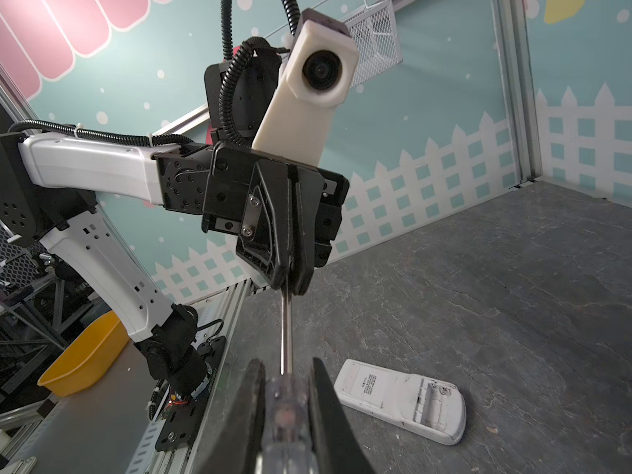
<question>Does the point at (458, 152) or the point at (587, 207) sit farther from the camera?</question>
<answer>The point at (458, 152).</answer>
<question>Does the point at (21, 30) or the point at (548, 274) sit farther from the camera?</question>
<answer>The point at (21, 30).</answer>
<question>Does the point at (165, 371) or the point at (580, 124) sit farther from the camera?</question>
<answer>The point at (580, 124).</answer>
